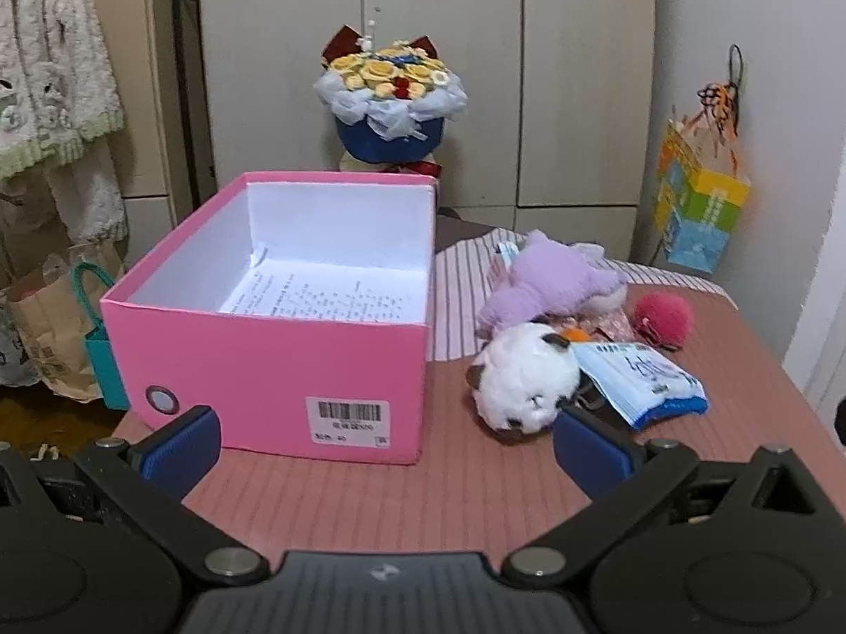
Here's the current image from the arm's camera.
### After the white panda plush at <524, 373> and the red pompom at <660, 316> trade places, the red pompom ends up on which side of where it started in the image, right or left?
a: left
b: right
a

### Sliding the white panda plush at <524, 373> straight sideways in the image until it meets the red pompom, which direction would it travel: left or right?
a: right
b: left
a

